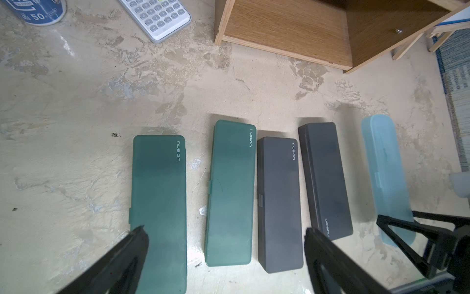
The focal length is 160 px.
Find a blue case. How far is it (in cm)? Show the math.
Location: (377, 126)
Edges: (369, 173), (402, 166)
Size in pixels = √((402 − 369)² + (173 − 166)²) = 34 px
Actual size ≈ 6.3 cm
Depth = focal length × actual size ÷ size in pixels = 160 × 6.3 ÷ 34 = 29.6 cm
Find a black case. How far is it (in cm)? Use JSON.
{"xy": [279, 221], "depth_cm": 25.8}
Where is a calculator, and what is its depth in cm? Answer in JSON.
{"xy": [160, 16], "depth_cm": 26.2}
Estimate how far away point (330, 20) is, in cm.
35.8
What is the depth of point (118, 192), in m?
0.226
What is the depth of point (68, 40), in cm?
23.4
